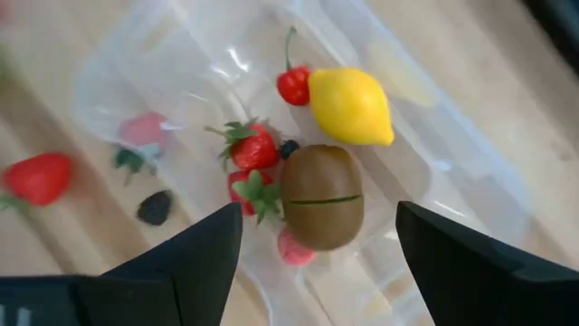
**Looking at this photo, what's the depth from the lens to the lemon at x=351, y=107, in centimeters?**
Close to 16.9 cm.

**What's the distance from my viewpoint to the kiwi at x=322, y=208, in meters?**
Roughly 0.165 m.

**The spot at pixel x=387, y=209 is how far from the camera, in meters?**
It's 0.212 m away.

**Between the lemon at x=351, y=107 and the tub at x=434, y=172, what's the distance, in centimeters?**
My estimate is 8.4 cm.

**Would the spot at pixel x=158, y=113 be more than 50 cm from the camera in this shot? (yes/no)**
No.

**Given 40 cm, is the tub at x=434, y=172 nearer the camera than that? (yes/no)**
Yes.

